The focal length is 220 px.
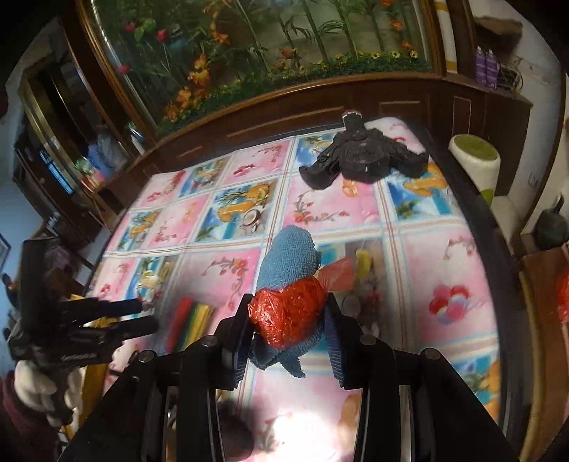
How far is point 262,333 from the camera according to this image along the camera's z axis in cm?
9.5

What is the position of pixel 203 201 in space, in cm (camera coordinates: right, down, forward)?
(-16.8, -8.3, 40.4)

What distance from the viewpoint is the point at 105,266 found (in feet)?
1.314

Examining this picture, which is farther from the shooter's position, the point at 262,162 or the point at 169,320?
the point at 262,162

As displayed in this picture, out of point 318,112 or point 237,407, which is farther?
point 318,112

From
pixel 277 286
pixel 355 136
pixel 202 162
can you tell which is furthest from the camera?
pixel 202 162

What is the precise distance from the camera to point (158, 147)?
117.6 cm

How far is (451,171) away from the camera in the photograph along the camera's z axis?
249 millimetres

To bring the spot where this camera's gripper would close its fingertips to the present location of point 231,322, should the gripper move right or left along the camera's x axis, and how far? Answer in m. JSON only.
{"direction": "left", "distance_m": 0.026}

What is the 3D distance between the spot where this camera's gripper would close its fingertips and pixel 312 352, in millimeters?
86

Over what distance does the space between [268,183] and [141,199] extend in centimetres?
42.4

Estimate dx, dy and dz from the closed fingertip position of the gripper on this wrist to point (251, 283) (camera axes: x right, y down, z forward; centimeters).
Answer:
(-4.4, 1.0, 12.2)

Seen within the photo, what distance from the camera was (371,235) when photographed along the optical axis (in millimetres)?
238

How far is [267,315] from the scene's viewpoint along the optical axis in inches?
3.71

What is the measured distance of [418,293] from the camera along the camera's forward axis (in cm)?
17.8

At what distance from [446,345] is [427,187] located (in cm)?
20.6

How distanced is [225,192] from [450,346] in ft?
1.342

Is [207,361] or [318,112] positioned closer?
[207,361]

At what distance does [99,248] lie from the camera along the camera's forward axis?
2275 millimetres

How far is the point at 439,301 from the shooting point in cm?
16.5

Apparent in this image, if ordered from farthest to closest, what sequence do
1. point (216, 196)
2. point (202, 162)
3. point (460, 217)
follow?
point (202, 162)
point (216, 196)
point (460, 217)

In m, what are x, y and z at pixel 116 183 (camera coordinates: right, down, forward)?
(-1.341, -0.468, 1.271)

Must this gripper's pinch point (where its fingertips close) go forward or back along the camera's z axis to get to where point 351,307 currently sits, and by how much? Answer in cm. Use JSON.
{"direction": "forward", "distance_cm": 6.8}

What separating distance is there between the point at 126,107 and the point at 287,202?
1498 millimetres

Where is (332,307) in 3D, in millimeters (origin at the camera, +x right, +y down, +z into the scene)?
(21, 30, 100)

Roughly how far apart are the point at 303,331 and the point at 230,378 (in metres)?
0.041

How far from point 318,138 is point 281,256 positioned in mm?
391
